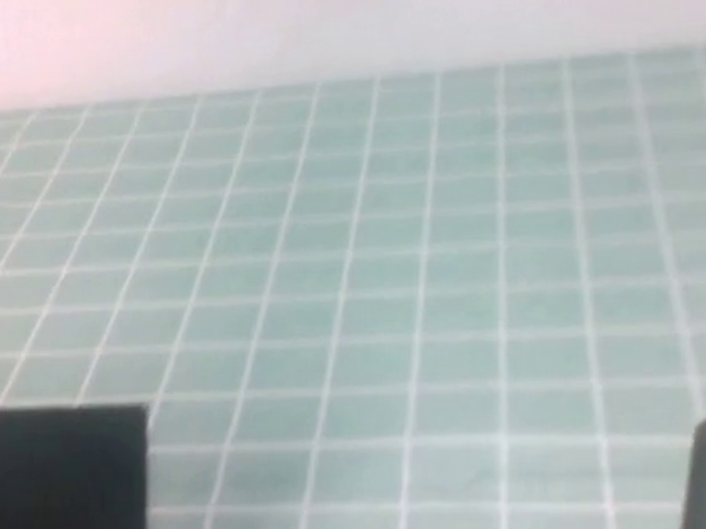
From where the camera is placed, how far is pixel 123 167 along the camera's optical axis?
767 millimetres

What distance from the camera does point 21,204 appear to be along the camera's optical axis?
2.452 ft

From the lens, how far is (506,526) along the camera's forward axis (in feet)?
1.52

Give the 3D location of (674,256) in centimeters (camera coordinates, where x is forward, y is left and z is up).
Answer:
(59.3, -18.8, 0.4)

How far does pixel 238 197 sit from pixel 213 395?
19.1 centimetres

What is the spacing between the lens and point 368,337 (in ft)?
1.90

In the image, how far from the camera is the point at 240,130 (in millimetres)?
784

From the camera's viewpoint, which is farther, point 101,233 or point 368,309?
point 101,233

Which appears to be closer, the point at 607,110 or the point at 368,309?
the point at 368,309

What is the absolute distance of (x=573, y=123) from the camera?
720mm

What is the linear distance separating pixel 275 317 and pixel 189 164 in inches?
7.88

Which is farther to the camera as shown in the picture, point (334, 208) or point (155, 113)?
point (155, 113)

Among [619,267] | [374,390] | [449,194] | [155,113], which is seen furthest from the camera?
[155,113]

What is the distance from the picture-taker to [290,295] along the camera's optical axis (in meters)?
0.62

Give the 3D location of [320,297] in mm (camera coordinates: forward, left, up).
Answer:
(612, 19, -20)

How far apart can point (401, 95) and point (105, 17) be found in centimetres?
24.0

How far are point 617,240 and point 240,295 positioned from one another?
0.764 feet

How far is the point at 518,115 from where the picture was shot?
74.0 centimetres

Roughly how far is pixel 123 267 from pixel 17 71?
10.62 inches

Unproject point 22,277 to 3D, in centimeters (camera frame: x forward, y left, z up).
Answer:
(67.6, 21.8, -0.9)

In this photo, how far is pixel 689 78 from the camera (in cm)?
74.5

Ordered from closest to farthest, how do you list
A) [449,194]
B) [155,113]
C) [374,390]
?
[374,390]
[449,194]
[155,113]
